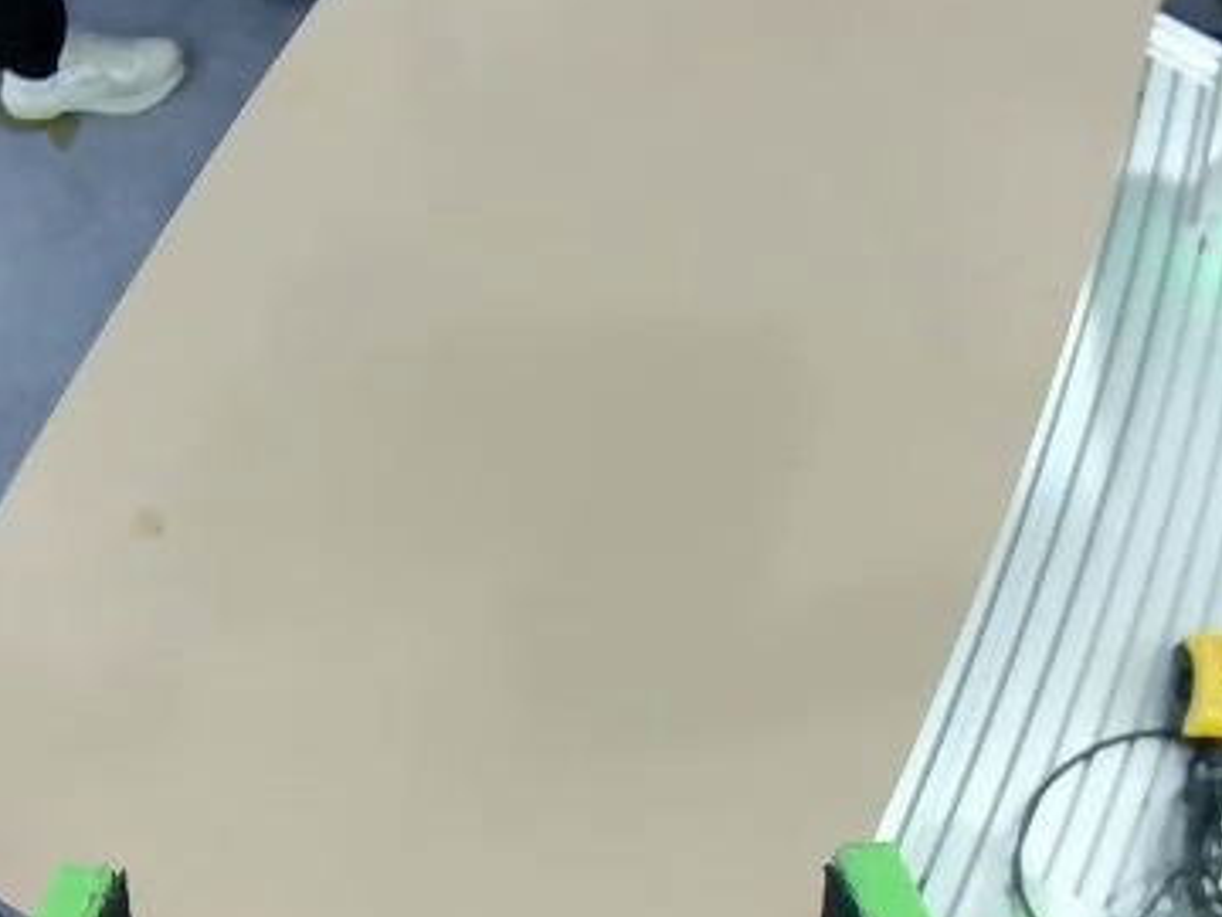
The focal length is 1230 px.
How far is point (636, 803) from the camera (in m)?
0.724
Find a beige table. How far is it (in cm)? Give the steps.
Position in the image: (551, 463)
Edges: (186, 200), (973, 593)
Apparent size = √((973 - 186)² + (593 - 200)²) = 880 px
Actual size ≈ 59.5 cm
Distance from the camera = focal length × actual size / apparent size = 1230 × 59.5 / 880 = 83.2 cm
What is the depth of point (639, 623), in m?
0.749
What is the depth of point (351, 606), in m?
0.759
